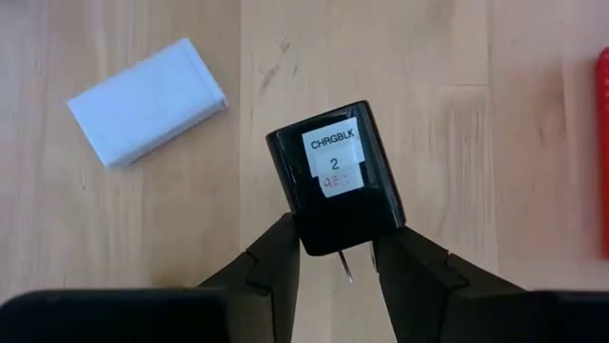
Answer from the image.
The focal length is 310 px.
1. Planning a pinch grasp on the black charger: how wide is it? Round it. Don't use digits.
One inch
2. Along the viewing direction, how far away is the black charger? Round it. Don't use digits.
Three inches
